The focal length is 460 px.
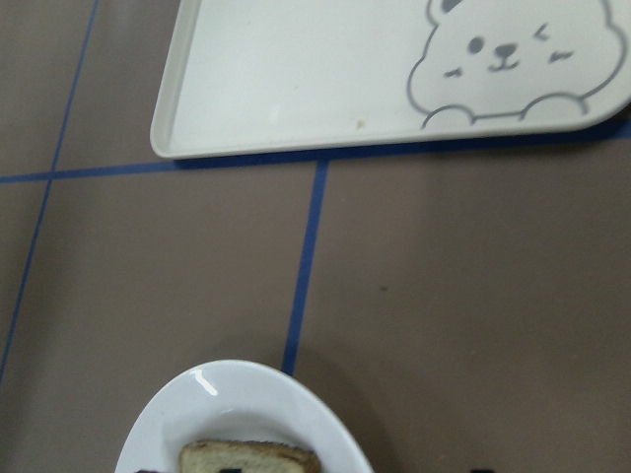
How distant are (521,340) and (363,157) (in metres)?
0.15

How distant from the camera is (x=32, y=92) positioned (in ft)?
2.12

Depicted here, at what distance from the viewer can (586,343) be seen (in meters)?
0.21

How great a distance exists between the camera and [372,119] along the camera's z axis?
306mm

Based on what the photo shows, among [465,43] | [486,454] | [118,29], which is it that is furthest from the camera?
[118,29]

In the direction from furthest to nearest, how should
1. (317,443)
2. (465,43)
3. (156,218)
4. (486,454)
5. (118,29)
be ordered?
1. (118,29)
2. (156,218)
3. (465,43)
4. (317,443)
5. (486,454)

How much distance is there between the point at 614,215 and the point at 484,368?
9.8cm

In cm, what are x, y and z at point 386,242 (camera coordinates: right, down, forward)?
(4.4, 0.5, 28.3)

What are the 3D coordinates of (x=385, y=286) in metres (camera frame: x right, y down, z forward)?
(0.042, 0.031, 0.277)

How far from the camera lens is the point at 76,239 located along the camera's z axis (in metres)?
0.49

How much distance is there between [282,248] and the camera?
1.077 ft

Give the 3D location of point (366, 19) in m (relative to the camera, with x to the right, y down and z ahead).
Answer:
(0.036, -0.156, 0.330)

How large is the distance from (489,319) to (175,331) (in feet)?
0.81

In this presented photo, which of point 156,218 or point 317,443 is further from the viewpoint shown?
point 156,218

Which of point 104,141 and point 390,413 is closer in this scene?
point 390,413

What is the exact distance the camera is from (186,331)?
364mm

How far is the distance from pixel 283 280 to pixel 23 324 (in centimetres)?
36.9

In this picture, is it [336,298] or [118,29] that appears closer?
[336,298]

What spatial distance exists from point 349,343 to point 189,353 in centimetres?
14.3

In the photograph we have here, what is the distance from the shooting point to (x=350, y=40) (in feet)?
1.09

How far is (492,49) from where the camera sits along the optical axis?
27.0 centimetres

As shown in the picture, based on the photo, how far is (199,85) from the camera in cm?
42.4

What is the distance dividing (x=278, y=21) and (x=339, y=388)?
296mm
